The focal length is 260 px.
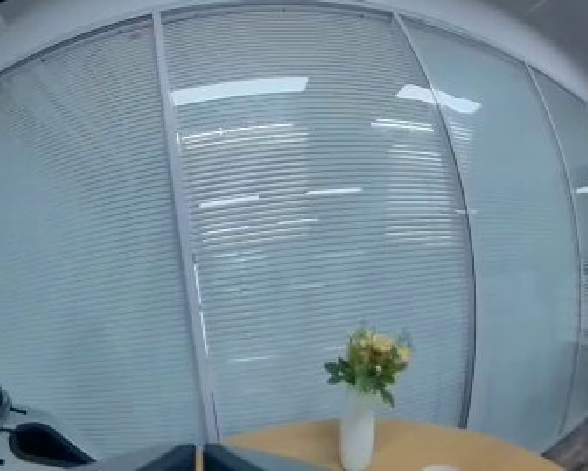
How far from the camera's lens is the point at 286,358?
82.4 centimetres

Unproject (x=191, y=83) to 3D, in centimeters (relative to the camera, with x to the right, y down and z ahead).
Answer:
(-33.1, -58.5, 92.4)

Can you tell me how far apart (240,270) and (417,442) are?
70.7 centimetres

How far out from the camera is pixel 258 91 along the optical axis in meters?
0.979

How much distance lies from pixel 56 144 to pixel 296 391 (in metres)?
1.272

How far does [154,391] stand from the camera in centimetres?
67.2

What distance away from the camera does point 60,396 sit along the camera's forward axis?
55.7cm

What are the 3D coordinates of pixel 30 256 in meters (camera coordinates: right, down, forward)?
(-0.906, 0.008, 0.636)

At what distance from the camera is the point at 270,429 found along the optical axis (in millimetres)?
647

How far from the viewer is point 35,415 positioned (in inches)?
4.80

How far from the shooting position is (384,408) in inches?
35.10

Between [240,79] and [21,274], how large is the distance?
1.087 m

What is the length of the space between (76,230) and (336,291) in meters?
0.920

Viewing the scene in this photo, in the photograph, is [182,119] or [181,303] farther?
[182,119]

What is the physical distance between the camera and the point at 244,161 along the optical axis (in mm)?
908

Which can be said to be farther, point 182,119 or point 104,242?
point 182,119

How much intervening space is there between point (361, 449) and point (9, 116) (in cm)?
167.5

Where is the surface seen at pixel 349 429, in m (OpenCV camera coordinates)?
(0.145, 0.389, 0.478)

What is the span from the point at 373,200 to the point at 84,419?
4.321 ft

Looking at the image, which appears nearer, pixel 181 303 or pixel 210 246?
pixel 181 303

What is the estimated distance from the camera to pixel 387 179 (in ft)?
3.409
